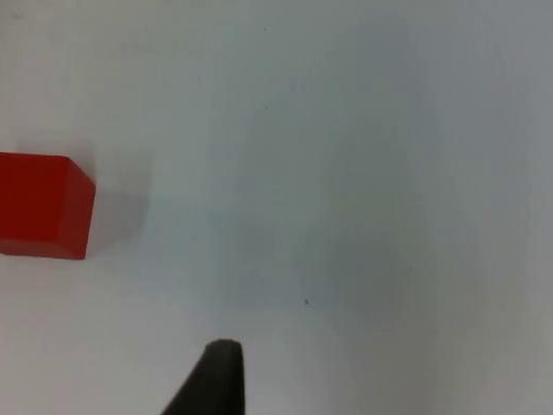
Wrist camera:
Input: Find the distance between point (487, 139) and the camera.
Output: It's 390 mm away.
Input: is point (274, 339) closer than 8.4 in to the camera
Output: No.
